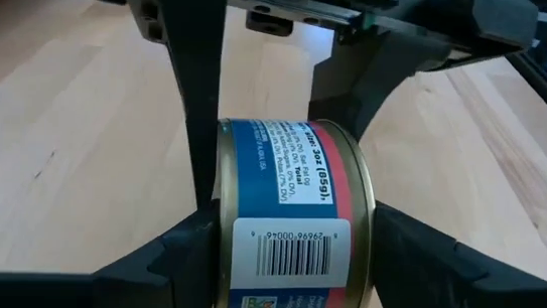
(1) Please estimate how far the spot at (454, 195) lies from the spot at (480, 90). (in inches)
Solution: 6.7 inches
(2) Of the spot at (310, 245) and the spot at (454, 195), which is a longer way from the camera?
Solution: the spot at (454, 195)
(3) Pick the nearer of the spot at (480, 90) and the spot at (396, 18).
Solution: the spot at (396, 18)
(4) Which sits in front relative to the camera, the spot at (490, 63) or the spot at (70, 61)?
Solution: the spot at (70, 61)
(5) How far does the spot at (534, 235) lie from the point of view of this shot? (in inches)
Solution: 8.4 inches
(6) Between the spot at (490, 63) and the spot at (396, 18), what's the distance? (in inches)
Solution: 13.3 inches
